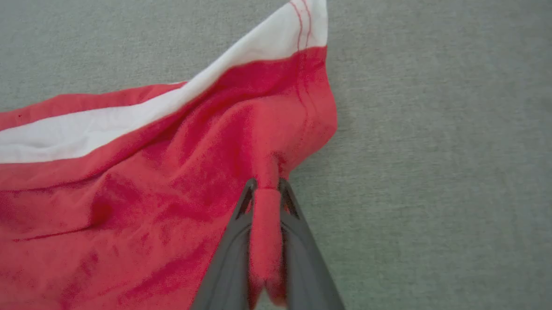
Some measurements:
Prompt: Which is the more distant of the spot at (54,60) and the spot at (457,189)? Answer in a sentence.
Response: The spot at (54,60) is further.

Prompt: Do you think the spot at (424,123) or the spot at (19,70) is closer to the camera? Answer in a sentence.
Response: The spot at (424,123) is nearer the lens.

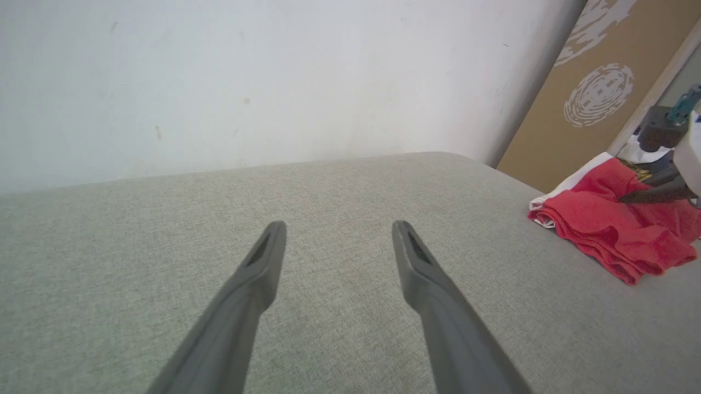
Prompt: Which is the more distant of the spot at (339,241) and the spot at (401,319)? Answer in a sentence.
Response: The spot at (339,241) is further.

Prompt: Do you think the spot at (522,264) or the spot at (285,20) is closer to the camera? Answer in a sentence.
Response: The spot at (522,264) is nearer the lens.

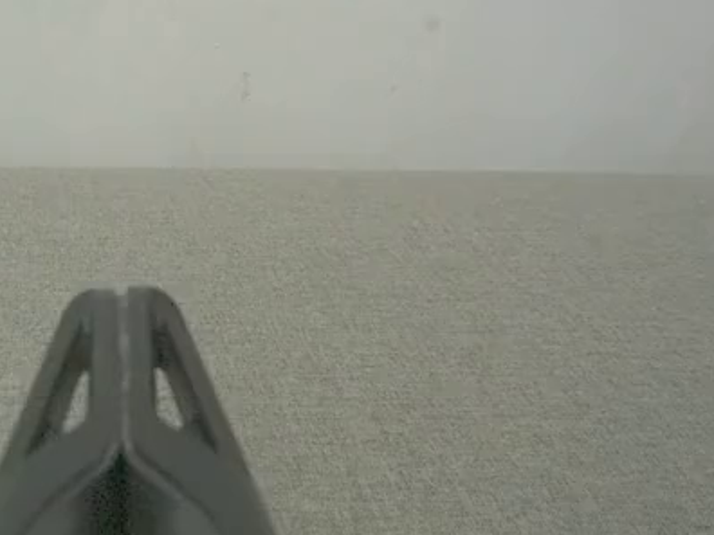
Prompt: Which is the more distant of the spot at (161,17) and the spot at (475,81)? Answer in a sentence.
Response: The spot at (475,81) is further.

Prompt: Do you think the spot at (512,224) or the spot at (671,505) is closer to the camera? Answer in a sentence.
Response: The spot at (671,505) is nearer the lens.

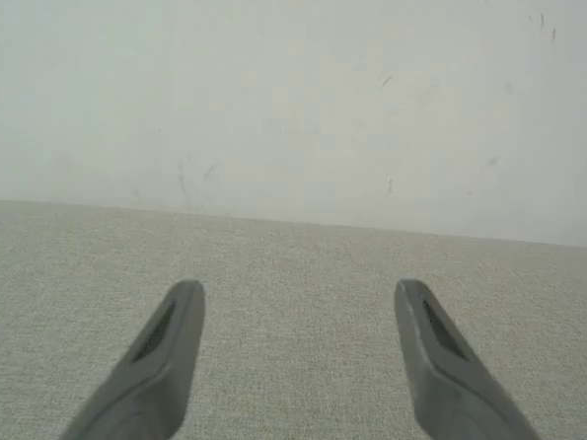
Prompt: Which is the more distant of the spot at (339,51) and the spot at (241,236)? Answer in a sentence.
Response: The spot at (339,51) is further.

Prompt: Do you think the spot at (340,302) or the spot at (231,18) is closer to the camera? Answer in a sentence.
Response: The spot at (340,302) is nearer the lens.

